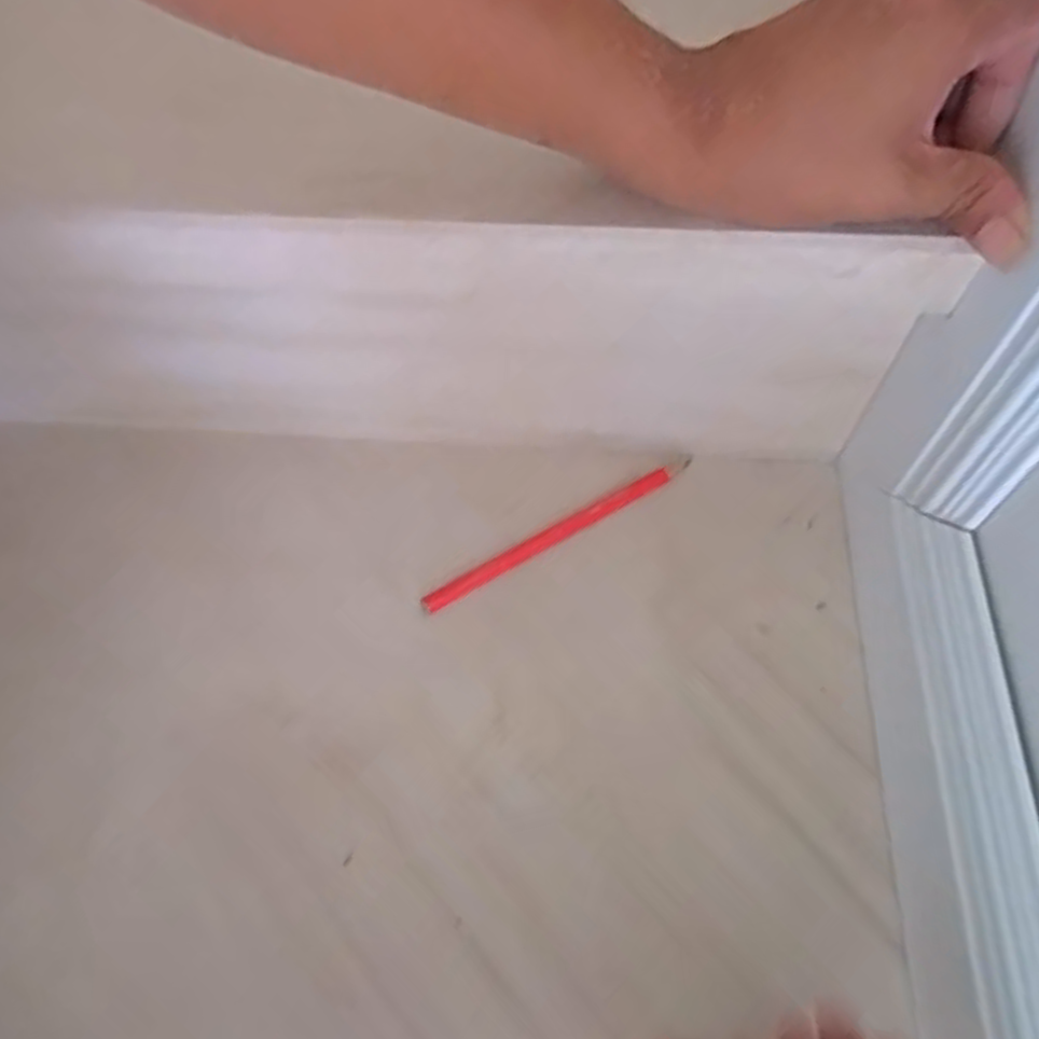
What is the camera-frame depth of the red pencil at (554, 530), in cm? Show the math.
Edges: (422, 608), (689, 459)
True size parallel to the image plane: about 16.7 cm
Size in the image = sqrt((689 - 422)^2 + (608 - 459)^2) = 306 px
Focal length: about 800 px
Depth = focal length * true size / size in the image = 800 * 16.7 / 306 = 43.7 cm
